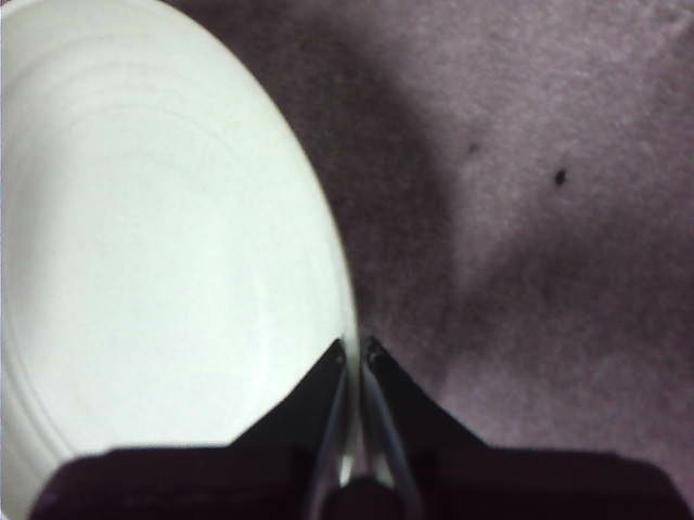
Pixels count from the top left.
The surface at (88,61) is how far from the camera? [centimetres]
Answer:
about 16 cm
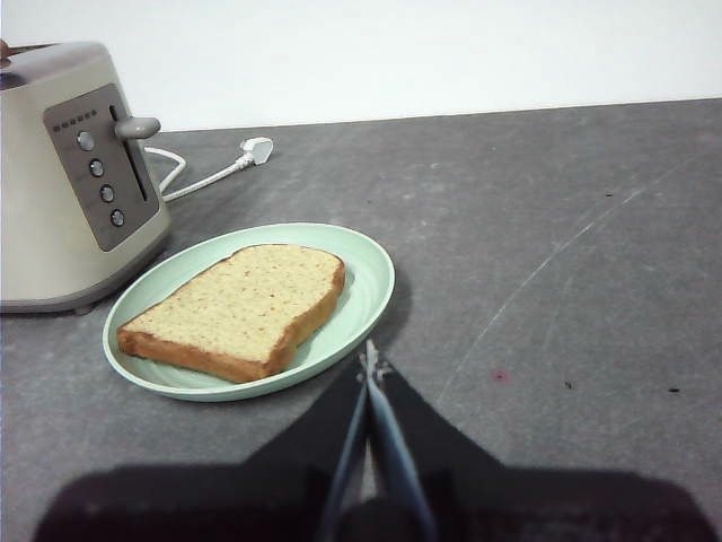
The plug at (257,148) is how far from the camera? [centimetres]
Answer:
about 66 cm
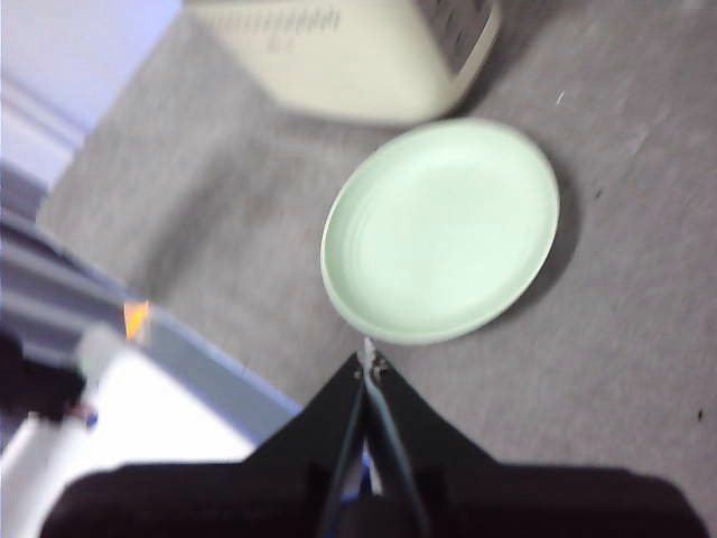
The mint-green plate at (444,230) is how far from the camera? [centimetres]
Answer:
about 42 cm
